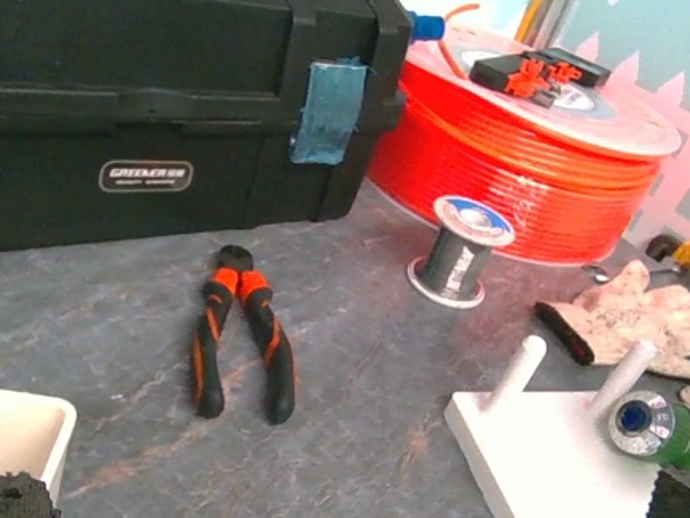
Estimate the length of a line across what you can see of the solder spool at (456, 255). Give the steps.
Physical size ≈ 8.6 cm
Edges: (433, 301), (482, 204)
Size in the image = √((482 − 433)² + (301 − 204)²) = 109 px
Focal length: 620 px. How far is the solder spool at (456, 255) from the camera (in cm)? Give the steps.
Depth = focal length × physical size ÷ size in the image = 620 × 8.6 ÷ 109 = 48.9 cm
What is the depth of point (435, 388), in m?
0.411
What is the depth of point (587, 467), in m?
0.370
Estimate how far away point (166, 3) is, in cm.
33.7
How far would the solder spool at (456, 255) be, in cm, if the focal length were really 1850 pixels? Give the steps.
Depth = focal length × physical size ÷ size in the image = 1850 × 8.6 ÷ 109 = 146.0 cm
